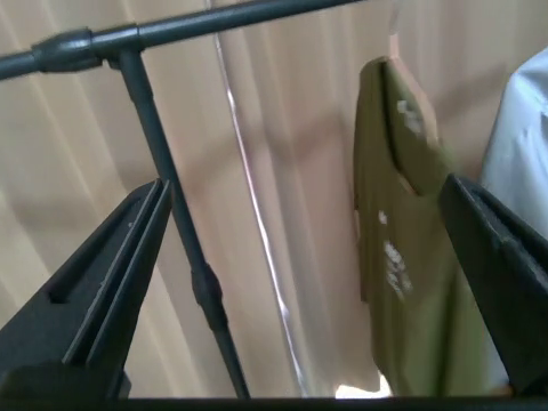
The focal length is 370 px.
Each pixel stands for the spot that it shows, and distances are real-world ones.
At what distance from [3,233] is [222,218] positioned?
1.034 ft

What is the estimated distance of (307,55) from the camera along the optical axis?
563 millimetres

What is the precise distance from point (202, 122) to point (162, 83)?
0.251 feet

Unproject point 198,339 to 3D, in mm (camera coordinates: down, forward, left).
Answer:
(264, 732, 149)

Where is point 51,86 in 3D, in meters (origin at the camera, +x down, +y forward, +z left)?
(-0.152, 0.472, 0.282)

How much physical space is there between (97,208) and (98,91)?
17.0cm

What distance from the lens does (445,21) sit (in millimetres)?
616

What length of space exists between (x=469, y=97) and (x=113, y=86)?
0.626 meters

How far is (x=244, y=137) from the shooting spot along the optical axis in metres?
0.587

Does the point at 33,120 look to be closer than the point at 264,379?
Yes

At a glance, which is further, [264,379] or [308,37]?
[264,379]

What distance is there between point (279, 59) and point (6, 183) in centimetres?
41.8

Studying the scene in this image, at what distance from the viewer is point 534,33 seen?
69.0 centimetres

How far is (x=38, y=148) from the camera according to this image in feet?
1.632

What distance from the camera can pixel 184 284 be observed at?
68.5cm

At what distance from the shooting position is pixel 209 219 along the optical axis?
0.628 metres

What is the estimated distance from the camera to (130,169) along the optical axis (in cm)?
55.1

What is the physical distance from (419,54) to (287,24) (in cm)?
24.2

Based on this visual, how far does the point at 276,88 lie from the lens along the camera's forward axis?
57.5 cm

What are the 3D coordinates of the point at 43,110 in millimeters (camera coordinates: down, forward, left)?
(-124, 480, 298)
